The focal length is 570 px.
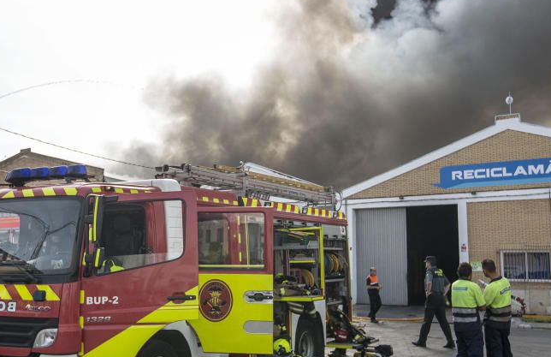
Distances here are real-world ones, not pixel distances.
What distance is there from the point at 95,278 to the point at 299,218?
351 centimetres

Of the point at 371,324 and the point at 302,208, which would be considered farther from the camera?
the point at 371,324

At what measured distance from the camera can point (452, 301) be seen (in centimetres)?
781

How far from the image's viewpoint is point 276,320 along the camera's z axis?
7.64 m

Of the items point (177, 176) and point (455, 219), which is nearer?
point (177, 176)

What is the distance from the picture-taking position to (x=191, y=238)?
6276mm

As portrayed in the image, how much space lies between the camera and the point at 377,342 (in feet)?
34.4

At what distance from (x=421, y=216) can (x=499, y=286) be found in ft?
52.4

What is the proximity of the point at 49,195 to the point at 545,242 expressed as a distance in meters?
17.8

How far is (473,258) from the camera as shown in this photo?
20293 mm

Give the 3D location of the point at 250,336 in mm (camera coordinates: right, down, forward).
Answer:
(-297, 1834, 6653)

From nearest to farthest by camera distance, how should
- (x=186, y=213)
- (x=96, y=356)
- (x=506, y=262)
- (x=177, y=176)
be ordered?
(x=96, y=356) < (x=186, y=213) < (x=177, y=176) < (x=506, y=262)

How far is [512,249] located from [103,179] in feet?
54.2

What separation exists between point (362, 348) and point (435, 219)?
15013mm

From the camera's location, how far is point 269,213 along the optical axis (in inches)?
277

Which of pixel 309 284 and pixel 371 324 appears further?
pixel 371 324

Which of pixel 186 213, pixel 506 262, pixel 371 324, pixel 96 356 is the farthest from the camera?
pixel 506 262

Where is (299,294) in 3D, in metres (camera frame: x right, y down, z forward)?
(0.31, 1.59, 7.88)

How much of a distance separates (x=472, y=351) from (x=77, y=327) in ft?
16.1

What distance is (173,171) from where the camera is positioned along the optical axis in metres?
7.70

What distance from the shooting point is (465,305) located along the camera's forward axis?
297 inches

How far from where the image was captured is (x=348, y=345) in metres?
9.18

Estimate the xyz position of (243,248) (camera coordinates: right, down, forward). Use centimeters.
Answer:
(-39, 84, 689)
